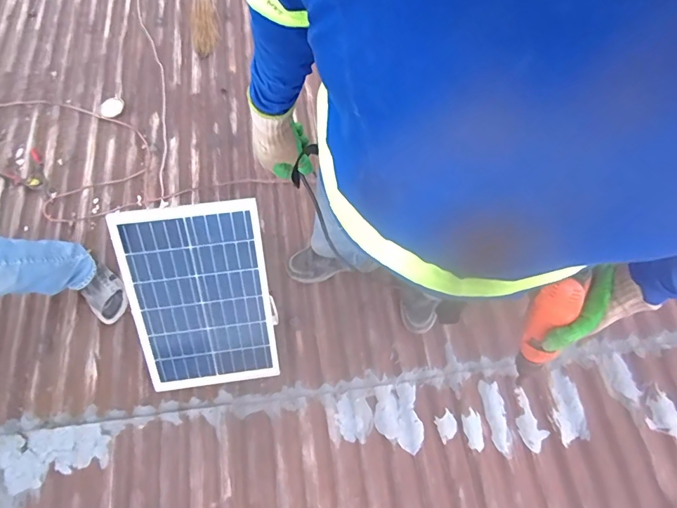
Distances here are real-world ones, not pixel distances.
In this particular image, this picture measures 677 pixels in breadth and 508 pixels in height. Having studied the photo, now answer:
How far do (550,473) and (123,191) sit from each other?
64.72 inches

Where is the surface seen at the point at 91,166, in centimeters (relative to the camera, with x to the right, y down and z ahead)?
(-93.2, -33.1, 166.3)

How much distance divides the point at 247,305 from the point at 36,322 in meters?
0.781

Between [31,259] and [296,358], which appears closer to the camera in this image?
[31,259]

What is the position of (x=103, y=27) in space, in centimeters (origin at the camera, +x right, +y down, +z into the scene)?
(-109.0, -104.8, 202.5)

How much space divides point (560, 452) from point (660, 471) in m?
0.267

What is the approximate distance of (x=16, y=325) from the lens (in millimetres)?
1428

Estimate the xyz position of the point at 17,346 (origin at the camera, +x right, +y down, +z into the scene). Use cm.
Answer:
(-102.5, 29.3, 141.6)

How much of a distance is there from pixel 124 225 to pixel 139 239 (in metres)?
0.047

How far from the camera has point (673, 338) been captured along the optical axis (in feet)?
4.742

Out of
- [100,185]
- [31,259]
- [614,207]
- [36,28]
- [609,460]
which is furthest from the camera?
[36,28]

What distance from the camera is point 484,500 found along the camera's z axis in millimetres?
1227

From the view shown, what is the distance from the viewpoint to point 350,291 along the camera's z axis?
1.461 meters

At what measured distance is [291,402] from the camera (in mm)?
1335

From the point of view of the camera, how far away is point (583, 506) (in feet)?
4.020

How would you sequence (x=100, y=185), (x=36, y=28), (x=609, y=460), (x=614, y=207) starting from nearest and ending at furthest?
(x=614, y=207) → (x=609, y=460) → (x=100, y=185) → (x=36, y=28)

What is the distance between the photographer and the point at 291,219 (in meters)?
1.594

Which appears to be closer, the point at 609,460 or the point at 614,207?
the point at 614,207

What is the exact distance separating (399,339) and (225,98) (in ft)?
3.898

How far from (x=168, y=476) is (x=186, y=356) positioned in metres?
0.321

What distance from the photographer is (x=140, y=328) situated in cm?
121.4

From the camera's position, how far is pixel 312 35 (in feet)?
0.906

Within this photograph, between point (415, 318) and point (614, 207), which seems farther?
point (415, 318)
